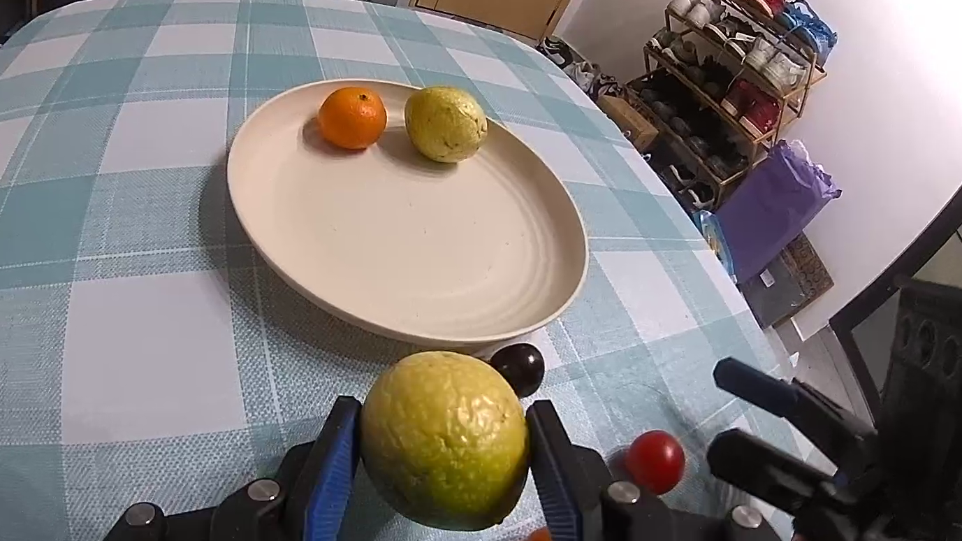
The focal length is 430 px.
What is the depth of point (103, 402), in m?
0.117
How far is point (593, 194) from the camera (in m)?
0.327
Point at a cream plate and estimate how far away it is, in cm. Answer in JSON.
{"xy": [456, 279], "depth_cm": 21.2}
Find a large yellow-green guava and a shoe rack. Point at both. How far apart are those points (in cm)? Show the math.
Large yellow-green guava: at (446, 439), depth ~ 9.5 cm
Shoe rack: at (735, 62), depth ~ 119.3 cm
Gap across the image ~ 146.6 cm
Depth gap = 119.3 - 9.5 = 109.8 cm
Straight-line distance = sqrt(gap across the image**2 + depth gap**2) = sqrt(146.6**2 + 109.8**2) = 183.2 cm
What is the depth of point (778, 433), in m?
0.252
